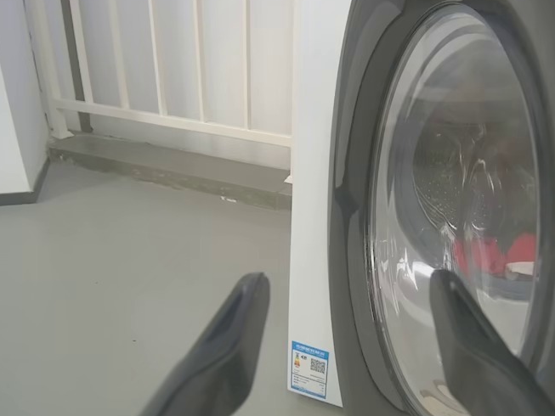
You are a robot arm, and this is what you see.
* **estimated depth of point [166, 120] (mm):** 1497
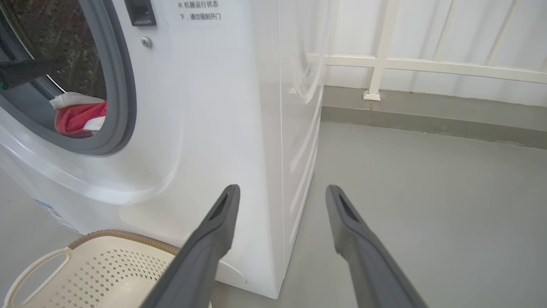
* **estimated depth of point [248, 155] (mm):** 184
